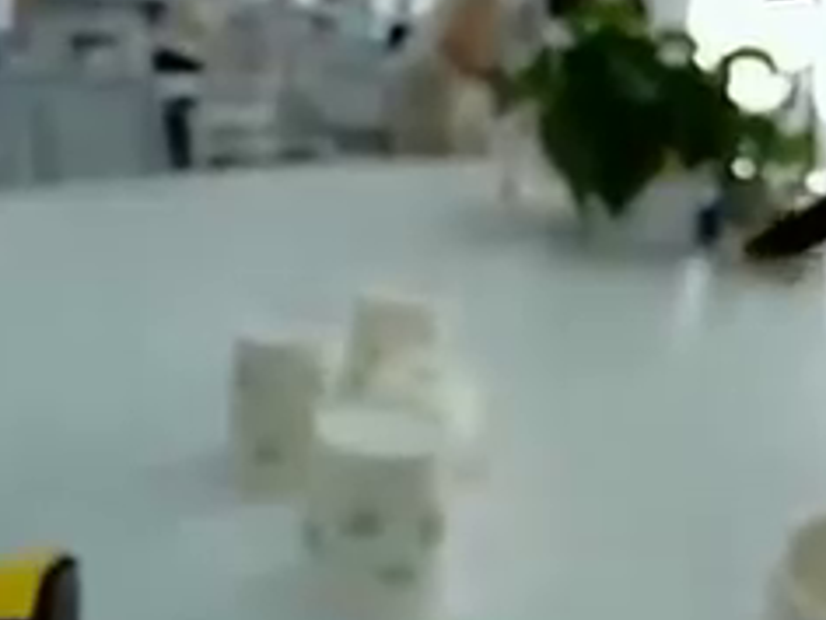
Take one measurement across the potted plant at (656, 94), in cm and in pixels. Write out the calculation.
Real span: about 30.3 cm
Opposite edges: (597, 0), (724, 201)
Span in pixels = sqrt((724 - 597)^2 + (201 - 0)^2) = 238 px
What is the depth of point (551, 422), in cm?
46.6
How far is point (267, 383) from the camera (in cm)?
35.1
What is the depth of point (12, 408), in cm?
38.7
